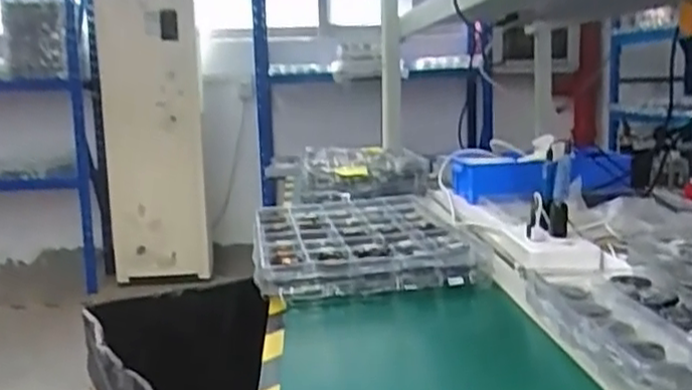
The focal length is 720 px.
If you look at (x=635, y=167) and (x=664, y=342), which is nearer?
(x=664, y=342)

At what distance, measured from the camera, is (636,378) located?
0.572 metres

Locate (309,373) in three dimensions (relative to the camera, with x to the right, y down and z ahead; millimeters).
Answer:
(-49, 238, 958)

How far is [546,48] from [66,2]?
174.8 centimetres

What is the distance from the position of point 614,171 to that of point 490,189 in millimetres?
246

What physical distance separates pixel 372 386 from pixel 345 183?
0.735m

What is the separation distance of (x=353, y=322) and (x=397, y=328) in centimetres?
5.8

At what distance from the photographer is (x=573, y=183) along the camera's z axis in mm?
1140

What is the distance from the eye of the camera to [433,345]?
922 millimetres

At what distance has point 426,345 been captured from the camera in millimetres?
924

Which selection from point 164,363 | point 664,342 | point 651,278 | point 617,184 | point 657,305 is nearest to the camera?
point 664,342

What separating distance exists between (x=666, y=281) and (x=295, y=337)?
1.456 feet

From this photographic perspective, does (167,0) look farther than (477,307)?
Yes

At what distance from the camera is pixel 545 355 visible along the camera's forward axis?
79.7cm

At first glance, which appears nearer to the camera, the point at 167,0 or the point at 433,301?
the point at 433,301

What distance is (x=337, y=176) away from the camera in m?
1.639

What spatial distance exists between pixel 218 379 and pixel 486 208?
2.094 feet

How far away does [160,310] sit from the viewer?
143.0cm

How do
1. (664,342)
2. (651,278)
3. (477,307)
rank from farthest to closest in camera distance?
(477,307) → (651,278) → (664,342)

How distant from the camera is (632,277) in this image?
824 millimetres

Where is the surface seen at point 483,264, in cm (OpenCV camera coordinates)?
(17.9, 9.1, 93.7)

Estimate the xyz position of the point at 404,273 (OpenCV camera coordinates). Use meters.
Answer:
(0.076, 0.102, 0.930)

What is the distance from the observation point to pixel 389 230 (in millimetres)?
1143
